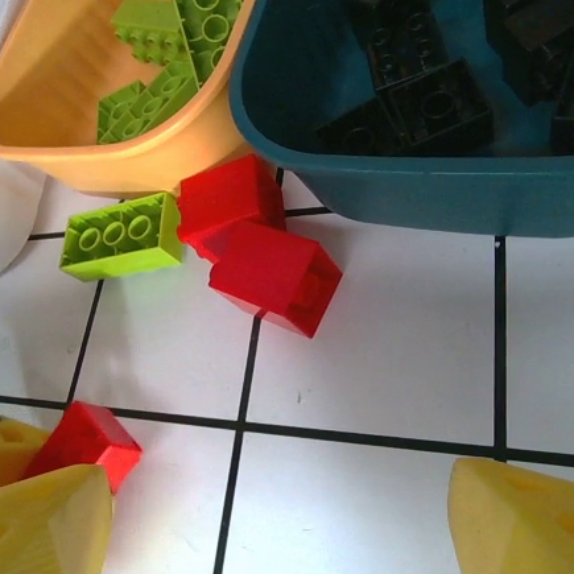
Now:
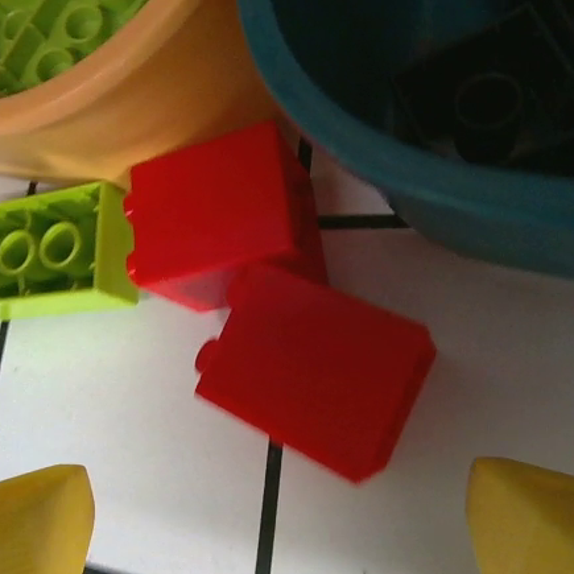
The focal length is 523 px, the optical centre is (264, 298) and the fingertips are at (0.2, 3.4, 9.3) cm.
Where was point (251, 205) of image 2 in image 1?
[240, 194]
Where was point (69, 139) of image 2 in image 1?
[150, 163]
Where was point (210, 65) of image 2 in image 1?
[218, 128]
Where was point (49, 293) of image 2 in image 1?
[132, 252]
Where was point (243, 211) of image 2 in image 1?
[236, 197]
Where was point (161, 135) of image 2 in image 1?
[195, 164]
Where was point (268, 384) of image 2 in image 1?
[244, 277]
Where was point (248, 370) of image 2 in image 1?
[234, 271]
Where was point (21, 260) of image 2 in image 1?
[117, 237]
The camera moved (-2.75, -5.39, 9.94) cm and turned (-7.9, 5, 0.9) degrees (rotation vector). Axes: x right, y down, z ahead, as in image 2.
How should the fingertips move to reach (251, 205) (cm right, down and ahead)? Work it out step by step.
Same point in image 1: (240, 194)
Lens distortion: small
Without the rotation = (240, 194) rotated by (7.9, -5, -0.9) degrees = (190, 116)
Disparity in y = 116 - 205 = -89 px
Pixels from centre = 116 - 298 = -182 px
Depth = (focal length · move down - pixels from centre · move ahead) / disparity = (523 · (-5.39) - (-182) · 9.94) / (-89) = (-2818.97 - (-1809.08)) / (-89) = -1009.89 / (-89) = 11.3 cm
Right of the camera = (x - centre x) · depth / focal length = (251 - 264) · 11.3 / 523 = -0.3 cm
Down from the camera = (y - centre y) · depth / focal length = (205 - 298) · 11.3 / 523 = -2.0 cm
From the fingertips = (right, down, depth) - fingertips = (-0.3, -2.0, 11.3) - (0.2, 3.4, 9.3) = (-0.5, -5.4, 2.0) cm
Is that point where the fingertips would close? no
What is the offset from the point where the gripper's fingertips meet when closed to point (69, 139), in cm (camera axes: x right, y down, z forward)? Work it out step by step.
Same point in image 1: (150, 163)
Lens distortion: small
Without the rotation = (150, 163) rotated by (7.9, -5, -0.9) degrees = (91, 81)
Disparity in y = 81 - 139 = -58 px
Pixels from centre = 81 - 298 = -217 px
Depth = (focal length · move down - pixels from centre · move ahead) / disparity = (523 · (-5.39) - (-217) · 9.94) / (-58) = (-2818.97 - (-2156.98)) / (-58) = -661.99 / (-58) = 11.4 cm
Right of the camera = (x - centre x) · depth / focal length = (69 - 264) · 11.4 / 523 = -4.3 cm
Down from the camera = (y - centre y) · depth / focal length = (139 - 298) · 11.4 / 523 = -3.5 cm
From the fingertips = (right, down, depth) - fingertips = (-4.3, -3.5, 11.4) - (0.2, 3.4, 9.3) = (-4.5, -6.9, 2.1) cm
Is that point where the fingertips would close? no
